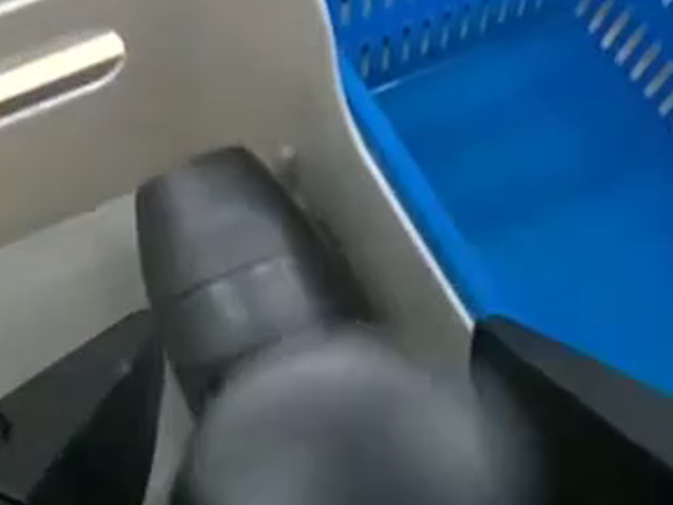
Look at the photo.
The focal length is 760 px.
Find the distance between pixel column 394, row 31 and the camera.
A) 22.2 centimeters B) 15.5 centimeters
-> A
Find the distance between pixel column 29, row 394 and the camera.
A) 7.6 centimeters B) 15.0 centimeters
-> A
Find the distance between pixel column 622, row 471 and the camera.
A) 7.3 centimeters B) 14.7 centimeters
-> A
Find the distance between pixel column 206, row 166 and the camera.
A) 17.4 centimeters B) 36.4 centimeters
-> A
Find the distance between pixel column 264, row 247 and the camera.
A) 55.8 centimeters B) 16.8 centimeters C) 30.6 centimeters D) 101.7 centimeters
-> B
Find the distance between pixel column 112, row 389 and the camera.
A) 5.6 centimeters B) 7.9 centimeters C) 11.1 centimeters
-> B
